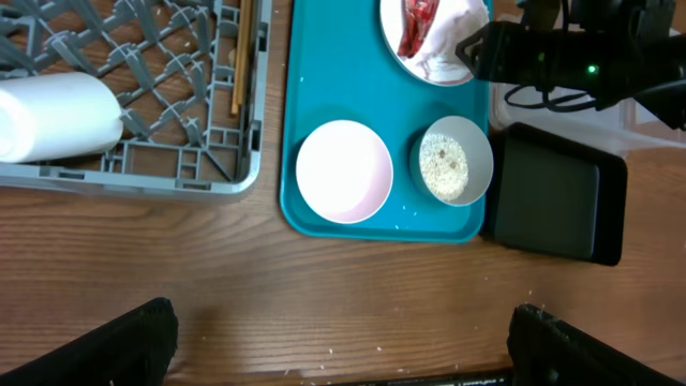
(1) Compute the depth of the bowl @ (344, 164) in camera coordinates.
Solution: 43.4 cm
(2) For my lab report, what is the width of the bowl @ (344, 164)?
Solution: 11.8 cm
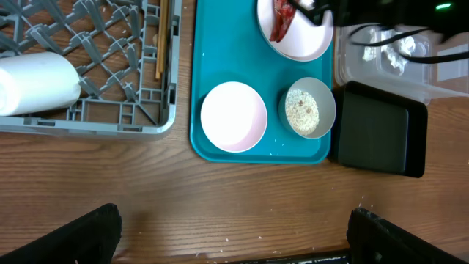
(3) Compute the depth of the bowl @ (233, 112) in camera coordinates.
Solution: 43.3 cm
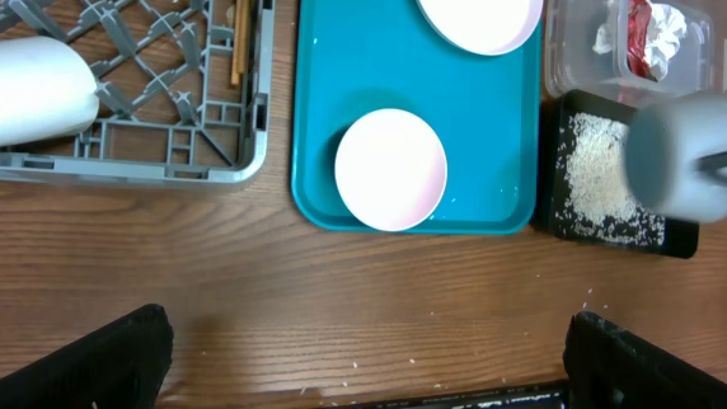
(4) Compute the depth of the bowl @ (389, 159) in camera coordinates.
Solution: 43.4 cm
